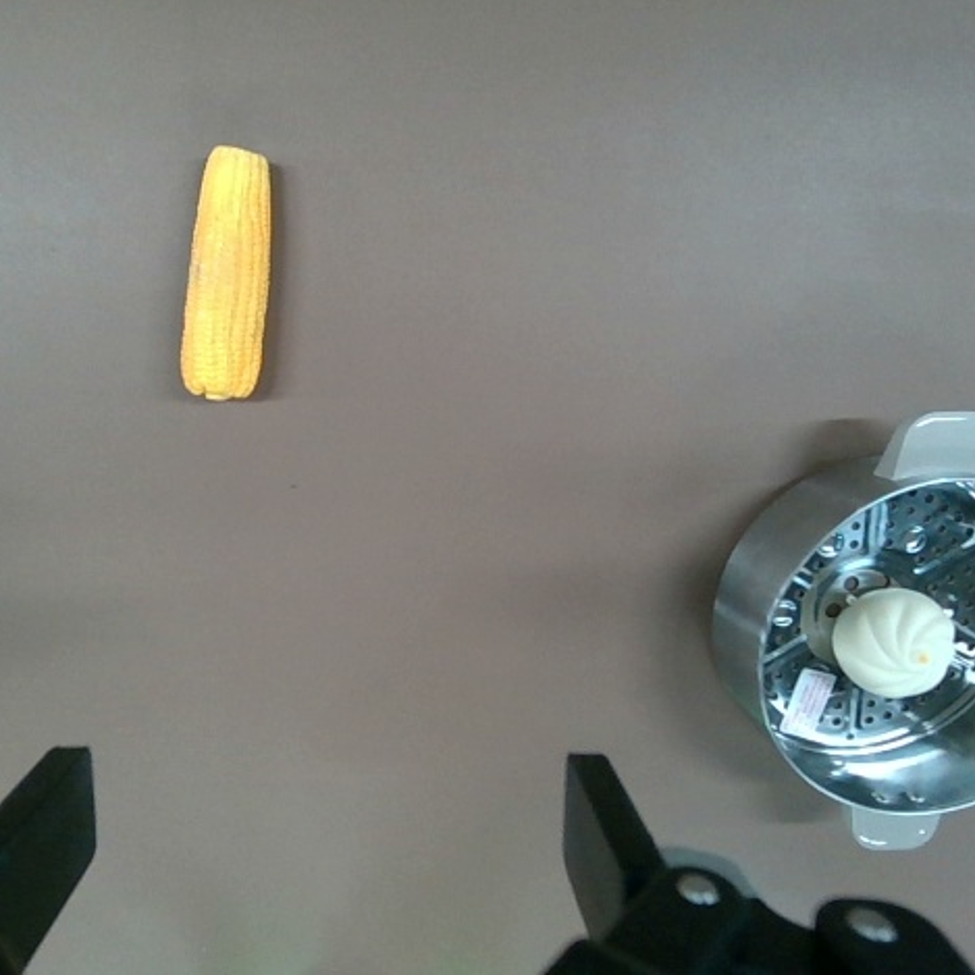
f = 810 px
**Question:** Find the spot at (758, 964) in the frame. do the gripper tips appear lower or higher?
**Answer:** Higher

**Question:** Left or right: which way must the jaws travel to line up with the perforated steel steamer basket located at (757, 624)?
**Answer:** right

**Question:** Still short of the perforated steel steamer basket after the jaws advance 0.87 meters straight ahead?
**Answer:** No

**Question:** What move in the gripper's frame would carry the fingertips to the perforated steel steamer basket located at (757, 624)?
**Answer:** 0.256 meters right, then 0.077 meters down, then 0.353 meters forward

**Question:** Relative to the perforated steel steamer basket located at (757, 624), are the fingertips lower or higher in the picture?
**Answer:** Lower

